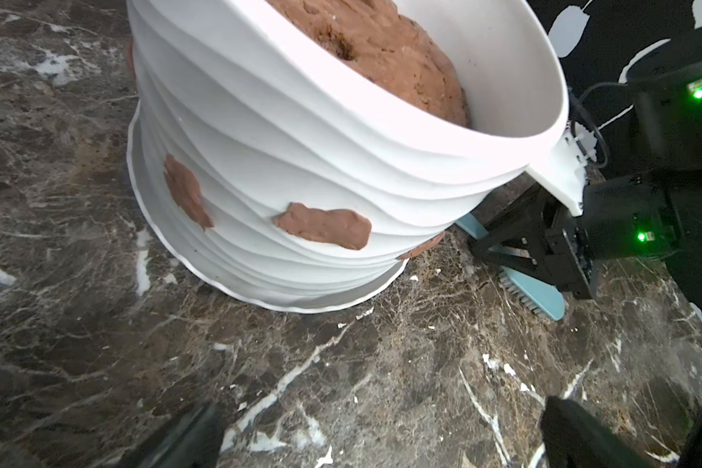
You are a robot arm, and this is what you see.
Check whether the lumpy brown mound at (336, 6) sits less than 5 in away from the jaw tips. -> No.
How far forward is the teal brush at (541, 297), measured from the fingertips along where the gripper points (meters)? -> 0.214
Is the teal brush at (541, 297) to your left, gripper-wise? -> No.
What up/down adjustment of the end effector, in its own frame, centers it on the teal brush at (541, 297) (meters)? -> down by 0.133
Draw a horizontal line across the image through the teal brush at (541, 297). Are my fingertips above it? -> No.
